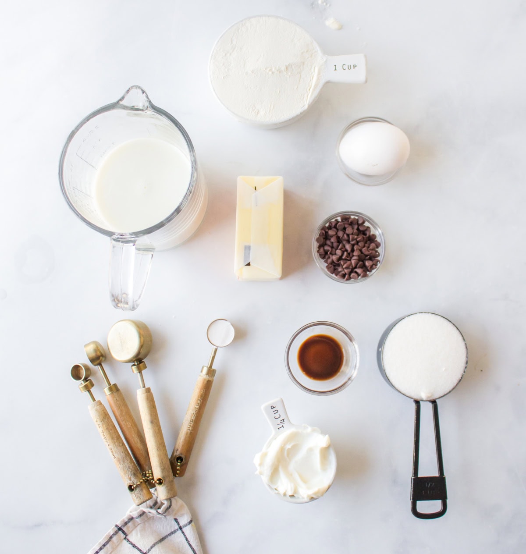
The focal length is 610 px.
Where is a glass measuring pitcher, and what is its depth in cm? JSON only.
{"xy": [88, 208], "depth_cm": 44.9}
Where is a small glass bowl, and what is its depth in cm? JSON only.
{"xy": [373, 230], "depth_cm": 49.8}
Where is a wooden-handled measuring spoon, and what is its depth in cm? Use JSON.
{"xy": [136, 352], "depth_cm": 48.3}
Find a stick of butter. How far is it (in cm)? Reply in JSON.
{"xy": [259, 228], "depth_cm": 47.2}
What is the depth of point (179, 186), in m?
0.45
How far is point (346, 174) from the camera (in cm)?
50.4
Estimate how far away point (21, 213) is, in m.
0.52
